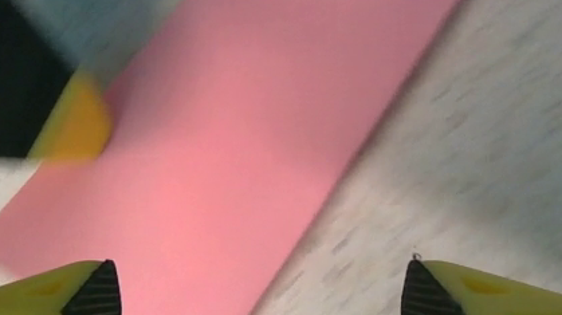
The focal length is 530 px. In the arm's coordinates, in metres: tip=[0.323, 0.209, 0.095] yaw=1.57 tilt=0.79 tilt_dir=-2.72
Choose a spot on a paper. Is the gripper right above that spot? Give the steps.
Paper: pixel (264, 101)
Spot straight below the gripper: (362, 256)
Gap right in the picture: about -0.033 m
Gap up in the picture: about 0.055 m
Picture right, in the arm's axes = (cos(yaw), sin(yaw)) = (cos(1.57), sin(1.57)) = (0.001, 1.000)
Picture up, in the arm's axes = (-sin(yaw), cos(yaw)) = (-1.000, 0.001)
Move = gap right * picture right + gap up * picture up = -0.033 * (0.001, 1.000) + 0.055 * (-1.000, 0.001) = (-0.055, -0.033) m
Goal = tip + move = (0.323, 0.209) + (-0.055, -0.033) = (0.268, 0.176) m
Distance to move = sqrt((-0.055)^2 + (-0.033)^2) = 0.064 m
Lined up (within 0.02 m)? 0.064 >= 0.02, so no
